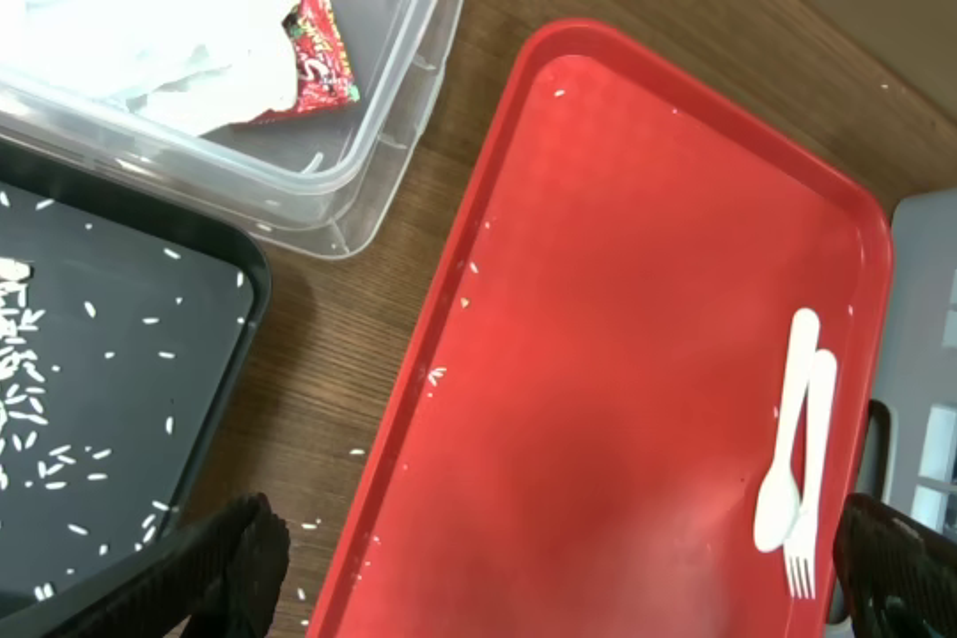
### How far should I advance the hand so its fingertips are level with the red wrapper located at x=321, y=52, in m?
0.212

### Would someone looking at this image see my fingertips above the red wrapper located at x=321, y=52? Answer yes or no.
no

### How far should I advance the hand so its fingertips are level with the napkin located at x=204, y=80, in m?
0.187

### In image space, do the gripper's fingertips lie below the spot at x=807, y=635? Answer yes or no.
no

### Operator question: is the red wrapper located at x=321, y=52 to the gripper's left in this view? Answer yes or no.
yes

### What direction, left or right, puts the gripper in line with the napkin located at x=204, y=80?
left

